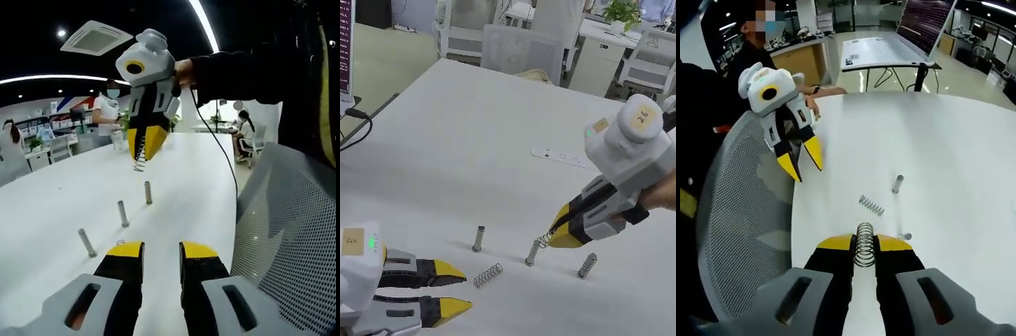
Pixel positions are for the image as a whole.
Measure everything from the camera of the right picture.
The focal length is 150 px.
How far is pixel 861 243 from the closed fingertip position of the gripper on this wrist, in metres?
0.010

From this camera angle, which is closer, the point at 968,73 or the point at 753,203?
the point at 753,203

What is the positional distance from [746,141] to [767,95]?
0.129 metres

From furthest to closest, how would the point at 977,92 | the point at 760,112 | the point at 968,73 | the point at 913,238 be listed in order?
the point at 968,73 → the point at 977,92 → the point at 913,238 → the point at 760,112

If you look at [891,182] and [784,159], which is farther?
[891,182]

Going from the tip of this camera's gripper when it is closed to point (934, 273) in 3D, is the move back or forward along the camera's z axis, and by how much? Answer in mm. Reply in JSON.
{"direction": "back", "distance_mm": 76}

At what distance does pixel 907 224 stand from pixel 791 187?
0.919ft

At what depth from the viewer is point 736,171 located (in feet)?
0.753

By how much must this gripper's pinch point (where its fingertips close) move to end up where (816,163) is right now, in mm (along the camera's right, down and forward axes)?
(-63, -70, 98)

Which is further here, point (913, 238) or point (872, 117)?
point (872, 117)

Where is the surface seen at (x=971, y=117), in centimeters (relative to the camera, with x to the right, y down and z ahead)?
(43.0, -18.4, 37.0)

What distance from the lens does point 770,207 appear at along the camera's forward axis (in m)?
0.282

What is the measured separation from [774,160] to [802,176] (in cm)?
7.7

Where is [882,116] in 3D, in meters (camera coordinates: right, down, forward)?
(0.095, -0.148, 0.399)

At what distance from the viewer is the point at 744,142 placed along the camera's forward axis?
0.798ft

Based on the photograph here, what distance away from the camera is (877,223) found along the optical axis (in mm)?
260

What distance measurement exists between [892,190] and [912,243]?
0.113 metres

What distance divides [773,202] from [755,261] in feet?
0.452

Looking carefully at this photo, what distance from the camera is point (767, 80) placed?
0.511 ft

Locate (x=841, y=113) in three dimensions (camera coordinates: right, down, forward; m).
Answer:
(-0.022, -0.165, 0.426)

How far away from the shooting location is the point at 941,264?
0.195 metres

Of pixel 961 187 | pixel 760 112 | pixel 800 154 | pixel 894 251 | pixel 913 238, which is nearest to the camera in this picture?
pixel 894 251

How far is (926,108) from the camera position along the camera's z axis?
404 millimetres

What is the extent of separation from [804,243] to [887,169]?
0.764 feet

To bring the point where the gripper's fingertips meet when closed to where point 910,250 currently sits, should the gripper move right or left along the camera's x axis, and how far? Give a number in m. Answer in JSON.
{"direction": "right", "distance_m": 0.023}

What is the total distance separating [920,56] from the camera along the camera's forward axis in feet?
0.997

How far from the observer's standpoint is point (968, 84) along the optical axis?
6.250ft
